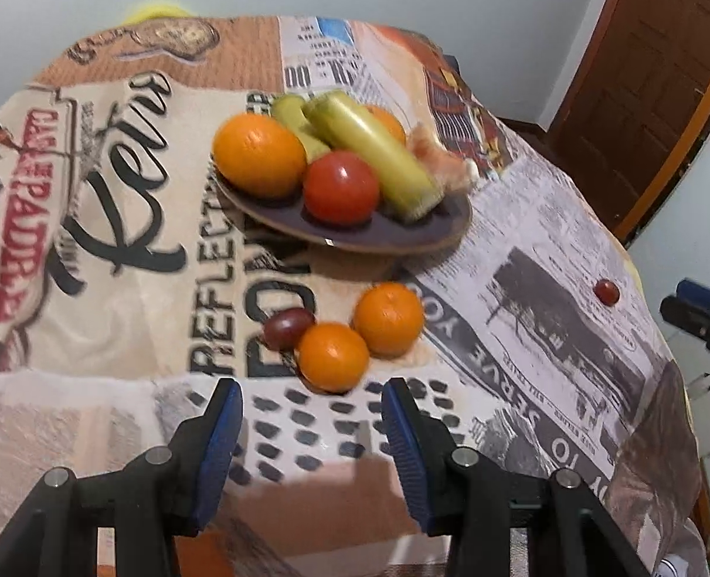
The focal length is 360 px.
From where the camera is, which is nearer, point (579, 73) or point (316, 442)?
point (316, 442)

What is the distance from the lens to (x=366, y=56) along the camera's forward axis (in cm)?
42.7

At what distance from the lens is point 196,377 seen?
0.156 m

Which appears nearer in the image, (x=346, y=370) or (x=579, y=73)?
(x=346, y=370)

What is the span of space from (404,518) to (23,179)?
1.106 feet

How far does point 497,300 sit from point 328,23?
496mm

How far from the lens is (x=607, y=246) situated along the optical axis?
32.8 centimetres

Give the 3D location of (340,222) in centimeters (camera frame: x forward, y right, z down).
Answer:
(21.5, -0.8, -4.0)

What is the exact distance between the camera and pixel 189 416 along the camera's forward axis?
0.143 meters

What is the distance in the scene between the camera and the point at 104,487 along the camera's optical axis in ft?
0.195

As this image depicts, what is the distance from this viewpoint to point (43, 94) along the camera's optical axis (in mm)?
235

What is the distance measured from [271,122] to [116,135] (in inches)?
5.59

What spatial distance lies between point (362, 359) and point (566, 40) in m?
2.257

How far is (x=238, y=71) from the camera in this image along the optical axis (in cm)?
36.6

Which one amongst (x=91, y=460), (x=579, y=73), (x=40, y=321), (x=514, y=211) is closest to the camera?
(x=91, y=460)

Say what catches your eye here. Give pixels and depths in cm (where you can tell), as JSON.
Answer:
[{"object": "long yellow-green banana", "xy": [375, 152], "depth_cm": 22.9}, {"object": "plate", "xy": [372, 234]}, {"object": "dark grape", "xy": [288, 326], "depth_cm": 17.1}, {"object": "wooden door", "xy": [654, 64]}, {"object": "tablecloth", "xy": [79, 270], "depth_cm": 16.6}]

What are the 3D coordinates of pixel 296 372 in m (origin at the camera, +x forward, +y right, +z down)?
(0.173, -0.028, 0.041)

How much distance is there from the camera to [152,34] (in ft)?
1.083
